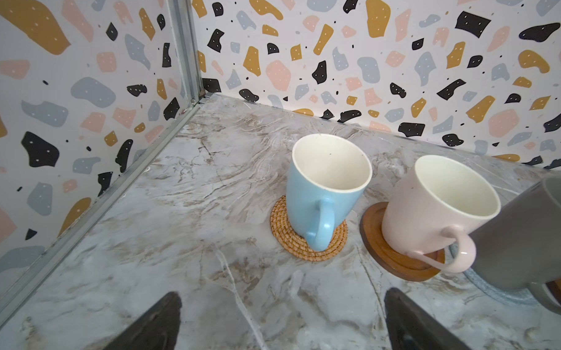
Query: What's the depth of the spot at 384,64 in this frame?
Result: 432 millimeters.
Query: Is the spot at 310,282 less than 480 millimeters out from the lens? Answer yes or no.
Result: Yes.
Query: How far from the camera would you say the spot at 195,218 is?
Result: 274 millimeters.
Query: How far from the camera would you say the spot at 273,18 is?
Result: 417 millimeters.
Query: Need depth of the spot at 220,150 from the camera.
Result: 369 millimeters.
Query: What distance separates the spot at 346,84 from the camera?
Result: 468 millimeters.
